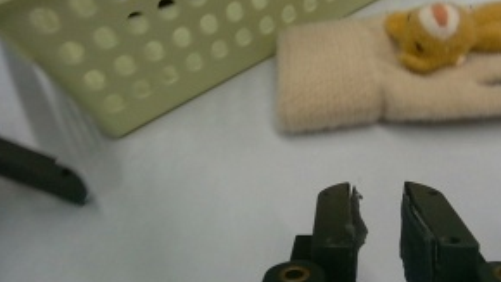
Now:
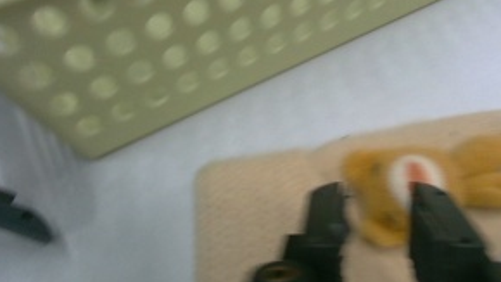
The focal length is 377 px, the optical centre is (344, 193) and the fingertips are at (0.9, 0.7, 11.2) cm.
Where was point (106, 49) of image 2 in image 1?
[125, 29]
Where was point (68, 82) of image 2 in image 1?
[95, 60]
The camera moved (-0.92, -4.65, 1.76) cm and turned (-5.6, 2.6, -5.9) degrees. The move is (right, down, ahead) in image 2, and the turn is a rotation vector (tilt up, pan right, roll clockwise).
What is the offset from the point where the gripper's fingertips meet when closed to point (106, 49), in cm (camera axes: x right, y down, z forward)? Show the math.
Match in image 1: (125, 29)
Lens distortion: small
Corrected for the turn = (125, 29) rotated by (5.6, -2.6, 5.9) degrees = (111, -47)
Disparity in y = -47 - 49 = -96 px
Pixels from centre = -47 - 193 = -240 px
Depth = (focal length × move down - pixels from centre × move ahead) / disparity = (377 × (-4.65) - (-240) × 1.76) / (-96) = (-1753.05 - (-422.4)) / (-96) = -1330.65 / (-96) = 13.9 cm
Right of the camera ≈ -8.9 cm
Down from the camera ≈ -5.4 cm
Offset = (right, down, depth) - fingertips = (-8.9, -5.4, 13.9) - (0.9, 0.7, 11.2) = (-9.8, -6.1, 2.7) cm
Would the fingertips close on that exact spot? no
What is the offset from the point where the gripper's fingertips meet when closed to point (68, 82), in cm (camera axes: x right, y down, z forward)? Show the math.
Match in image 1: (95, 60)
Lens distortion: small
Corrected for the turn = (95, 60) rotated by (5.6, -2.6, 5.9) degrees = (76, -16)
Disparity in y = -16 - 82 = -98 px
Pixels from centre = -16 - 193 = -209 px
Depth = (focal length × move down - pixels from centre × move ahead) / disparity = (377 × (-4.65) - (-209) × 1.76) / (-98) = (-1753.05 - (-367.84)) / (-98) = -1385.21 / (-98) = 14.1 cm
Right of the camera ≈ -10.5 cm
Down from the camera ≈ -4.2 cm
Offset = (right, down, depth) - fingertips = (-10.5, -4.2, 14.1) - (0.9, 0.7, 11.2) = (-11.4, -4.9, 2.9) cm
Would the fingertips close on that exact spot? no
